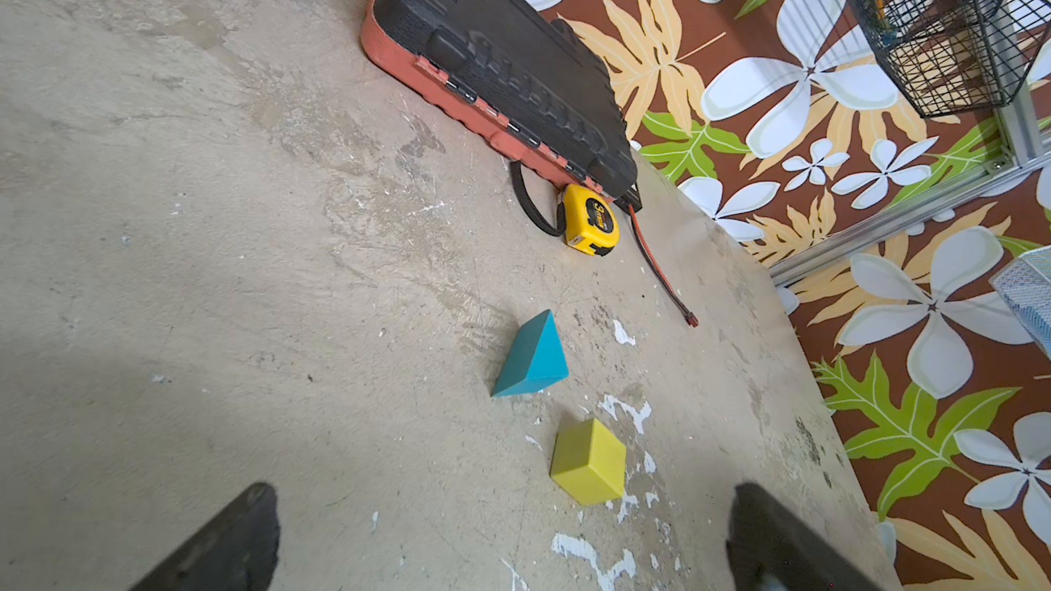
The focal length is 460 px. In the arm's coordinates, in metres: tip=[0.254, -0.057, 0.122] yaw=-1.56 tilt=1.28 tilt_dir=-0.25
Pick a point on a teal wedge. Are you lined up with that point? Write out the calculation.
Teal wedge: at (531, 358)
Spot straight below the gripper: (281, 585)
Error right in the picture ≈ 0.097 m
Error up in the picture ≈ 0.104 m
Picture right, in the arm's axes = (cos(yaw), sin(yaw)) = (cos(-1.56), sin(-1.56)) = (0.011, -1.000)
Picture up, in the arm's axes = (-sin(yaw), cos(yaw)) = (1.000, 0.011)
Move = error right * picture right + error up * picture up = 0.097 * (0.011, -1.000) + 0.104 * (1.000, 0.011) = (0.105, -0.096) m
Target = tip + move = (0.254, -0.057) + (0.105, -0.096) = (0.359, -0.153) m
Distance to move = sqrt(0.105^2 + (-0.096)^2) = 0.142 m
Lined up (within 0.02 m)? 0.142 >= 0.02, so no
